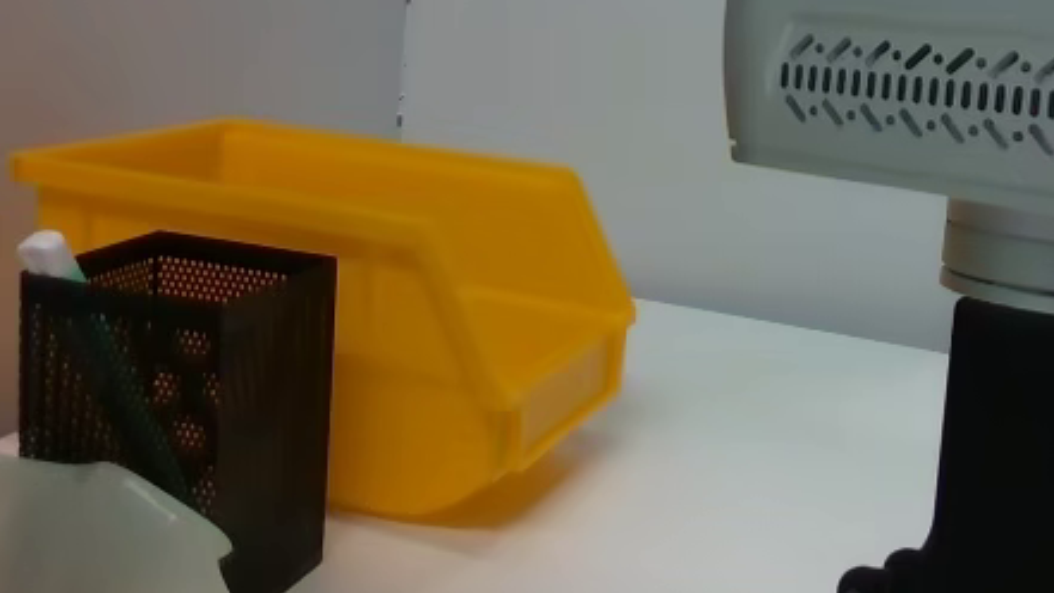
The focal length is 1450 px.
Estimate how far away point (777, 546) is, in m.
0.55
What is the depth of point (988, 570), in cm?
32.0
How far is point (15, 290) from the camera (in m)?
0.64
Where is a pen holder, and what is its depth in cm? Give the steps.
Location: (180, 407)
Edge pixels: (18, 417), (329, 431)
Span in the image = √((329 − 18)² + (431 − 417)²) = 311 px
Real span ≈ 9.7 cm
Distance = focal length × real span / span in the image = 1450 × 9.7 / 311 = 45.2 cm
